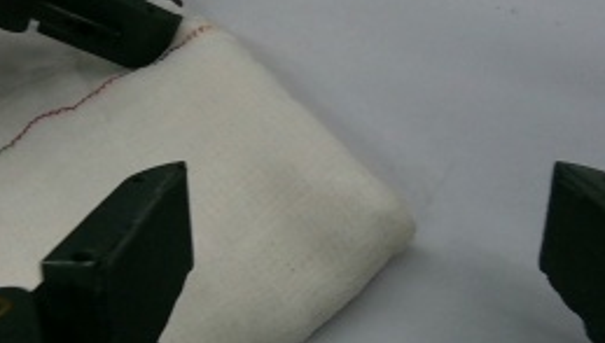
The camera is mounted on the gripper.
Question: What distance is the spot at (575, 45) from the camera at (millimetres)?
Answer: 152

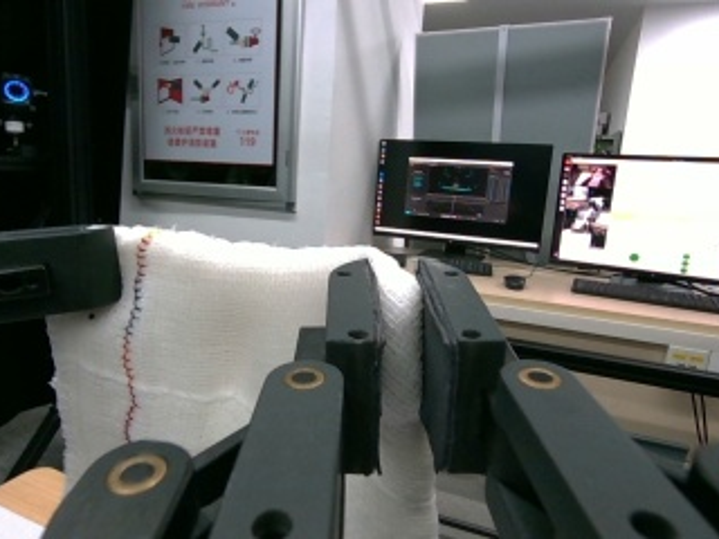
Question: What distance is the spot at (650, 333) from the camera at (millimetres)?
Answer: 1204

